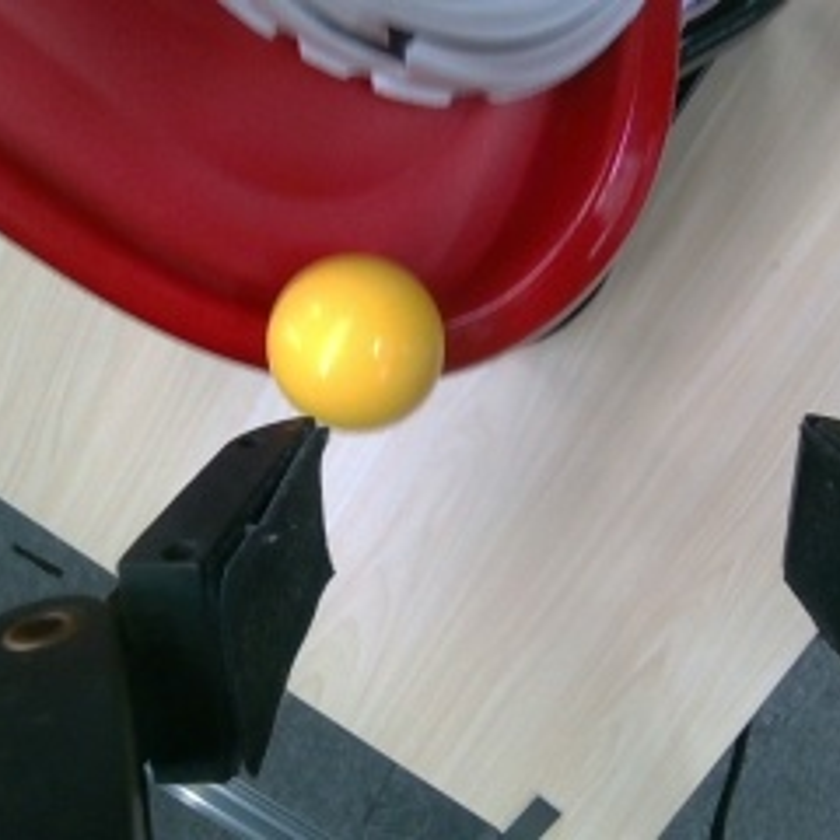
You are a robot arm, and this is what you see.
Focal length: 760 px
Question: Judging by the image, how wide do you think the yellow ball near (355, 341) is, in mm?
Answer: about 30 mm

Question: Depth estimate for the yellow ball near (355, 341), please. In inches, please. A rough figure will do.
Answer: about 5 in

